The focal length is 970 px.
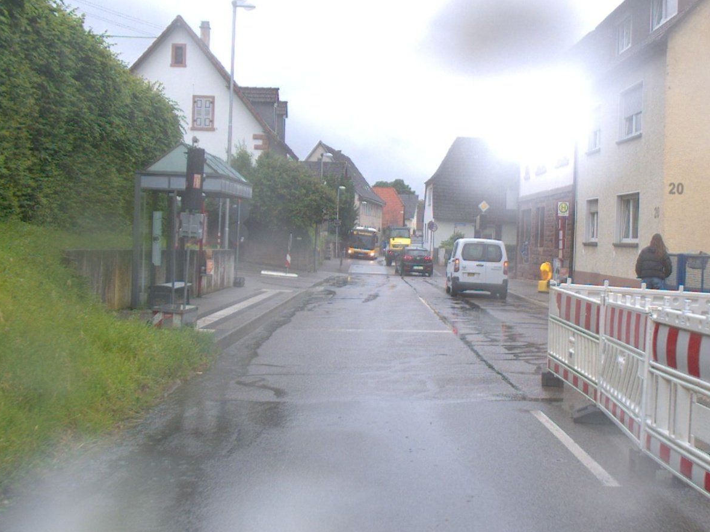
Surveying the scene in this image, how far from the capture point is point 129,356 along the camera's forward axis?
1046 cm

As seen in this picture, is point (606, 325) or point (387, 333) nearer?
point (606, 325)

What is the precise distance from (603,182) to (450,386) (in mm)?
20898

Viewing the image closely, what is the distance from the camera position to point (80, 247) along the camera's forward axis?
16.8 m

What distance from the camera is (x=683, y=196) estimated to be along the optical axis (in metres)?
23.9

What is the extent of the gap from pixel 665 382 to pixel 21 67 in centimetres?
1308

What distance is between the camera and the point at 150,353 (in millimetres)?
10712

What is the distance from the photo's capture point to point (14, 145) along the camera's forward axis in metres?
17.0

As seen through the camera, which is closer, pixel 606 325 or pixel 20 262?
pixel 606 325

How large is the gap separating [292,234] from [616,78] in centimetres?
2197

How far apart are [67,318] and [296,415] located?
2925 millimetres

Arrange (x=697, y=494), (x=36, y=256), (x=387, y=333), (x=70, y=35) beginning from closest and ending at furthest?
(x=697, y=494) < (x=36, y=256) < (x=387, y=333) < (x=70, y=35)

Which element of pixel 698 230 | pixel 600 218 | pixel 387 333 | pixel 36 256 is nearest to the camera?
pixel 36 256

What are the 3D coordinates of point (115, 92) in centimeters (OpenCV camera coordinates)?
(-522, -361, 2148)

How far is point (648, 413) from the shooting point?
6695 mm

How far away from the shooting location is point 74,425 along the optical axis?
24.8ft

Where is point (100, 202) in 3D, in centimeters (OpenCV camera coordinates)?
(-597, -143, 2319)

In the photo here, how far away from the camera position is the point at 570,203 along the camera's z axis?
3411 cm

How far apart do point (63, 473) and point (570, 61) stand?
1411 inches

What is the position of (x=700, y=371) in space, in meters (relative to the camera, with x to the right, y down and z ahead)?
(2.11, 0.61, 5.82)

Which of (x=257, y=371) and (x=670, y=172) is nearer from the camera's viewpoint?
(x=257, y=371)

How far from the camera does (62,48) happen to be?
1834 cm

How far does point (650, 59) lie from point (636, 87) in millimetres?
1968
